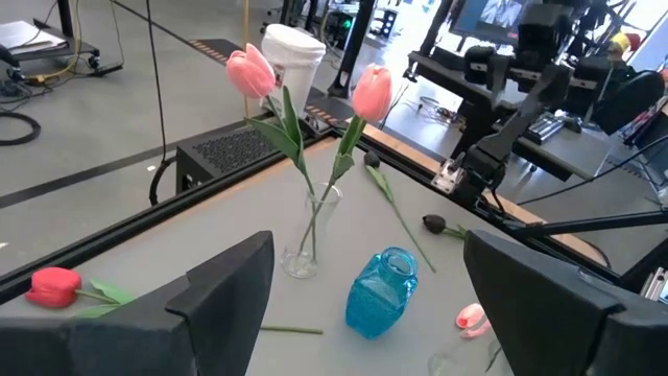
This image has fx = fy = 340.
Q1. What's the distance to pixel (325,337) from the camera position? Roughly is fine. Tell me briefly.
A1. 0.4 meters, roughly.

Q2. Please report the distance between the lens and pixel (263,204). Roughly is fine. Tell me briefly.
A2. 0.6 meters from the camera.

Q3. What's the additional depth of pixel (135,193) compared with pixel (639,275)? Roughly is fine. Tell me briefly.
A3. Close to 0.9 meters.

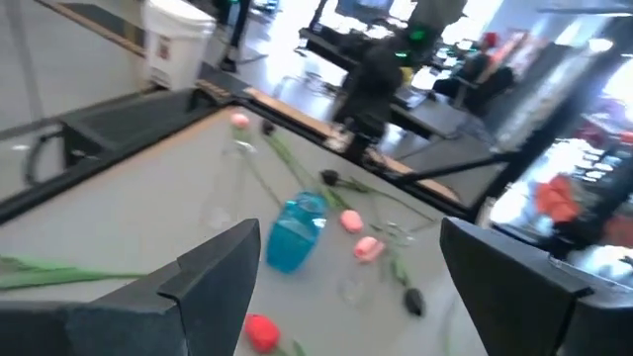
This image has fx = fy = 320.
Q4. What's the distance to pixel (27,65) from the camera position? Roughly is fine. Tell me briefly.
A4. 2.0 meters, roughly.

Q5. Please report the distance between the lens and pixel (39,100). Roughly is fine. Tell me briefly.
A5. 1.8 meters from the camera.

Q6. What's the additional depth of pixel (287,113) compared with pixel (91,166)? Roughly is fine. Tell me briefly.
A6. Close to 0.4 meters.

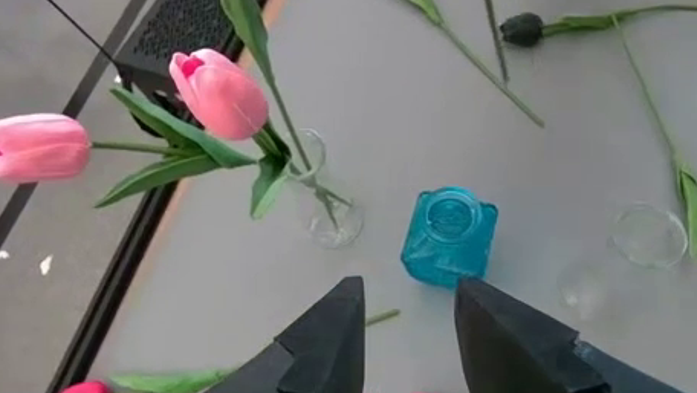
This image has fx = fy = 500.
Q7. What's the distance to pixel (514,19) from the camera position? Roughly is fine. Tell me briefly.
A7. 0.6 meters, roughly.

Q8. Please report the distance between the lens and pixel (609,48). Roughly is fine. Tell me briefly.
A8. 0.5 meters from the camera.

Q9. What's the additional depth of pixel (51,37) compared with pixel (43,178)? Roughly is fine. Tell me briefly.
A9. Close to 1.8 meters.

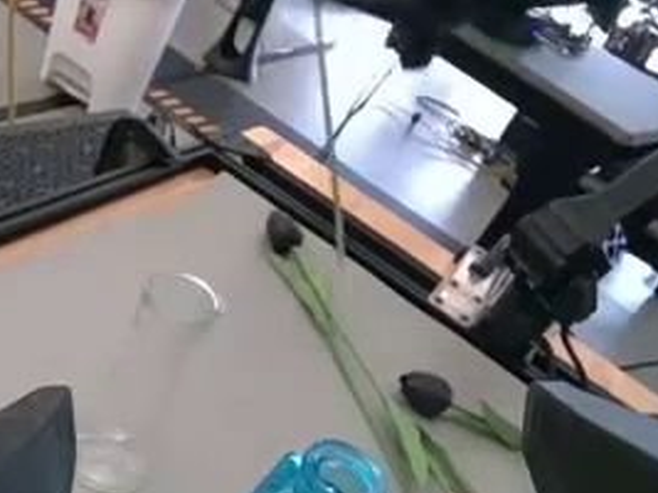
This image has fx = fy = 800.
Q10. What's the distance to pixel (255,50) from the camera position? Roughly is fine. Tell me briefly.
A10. 3.5 meters, roughly.

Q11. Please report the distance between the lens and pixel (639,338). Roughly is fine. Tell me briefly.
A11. 2.9 meters from the camera.

